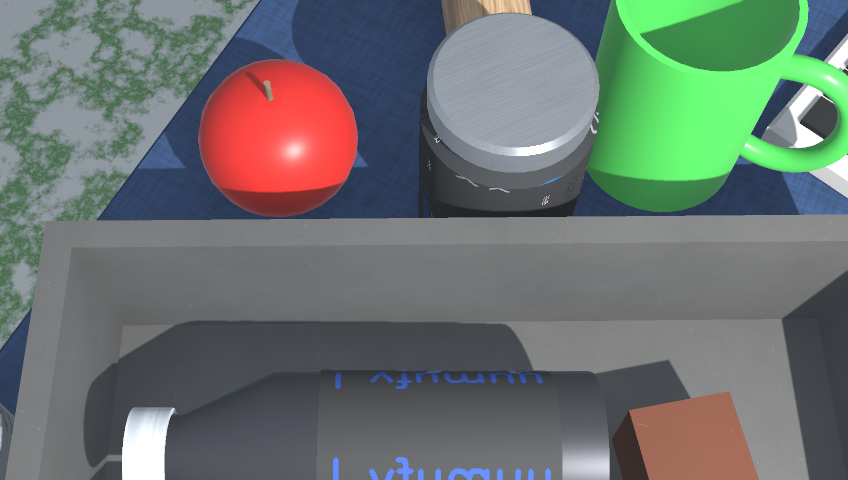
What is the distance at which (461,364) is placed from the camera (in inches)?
16.73

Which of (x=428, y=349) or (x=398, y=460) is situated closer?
(x=398, y=460)

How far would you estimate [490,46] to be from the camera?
369mm

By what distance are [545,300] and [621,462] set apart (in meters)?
0.07

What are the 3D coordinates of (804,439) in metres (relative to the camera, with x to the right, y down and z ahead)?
(0.146, 0.077, 0.413)

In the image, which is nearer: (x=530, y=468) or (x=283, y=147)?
(x=530, y=468)

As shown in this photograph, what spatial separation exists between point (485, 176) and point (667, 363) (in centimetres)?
11.9

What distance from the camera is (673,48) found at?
46.3cm

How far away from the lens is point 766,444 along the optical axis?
412mm

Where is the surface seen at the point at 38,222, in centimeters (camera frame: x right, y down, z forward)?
(-40.5, -1.8, 113.0)

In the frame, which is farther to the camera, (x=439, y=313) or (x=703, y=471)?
(x=439, y=313)

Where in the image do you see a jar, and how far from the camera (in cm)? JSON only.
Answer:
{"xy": [506, 120], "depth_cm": 35.6}

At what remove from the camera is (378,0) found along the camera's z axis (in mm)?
507

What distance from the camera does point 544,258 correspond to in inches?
14.94

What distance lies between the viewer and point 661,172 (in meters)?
0.43

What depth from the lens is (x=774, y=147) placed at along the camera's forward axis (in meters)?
0.44

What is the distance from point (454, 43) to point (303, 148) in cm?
7.7

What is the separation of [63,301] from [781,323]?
27.5 centimetres
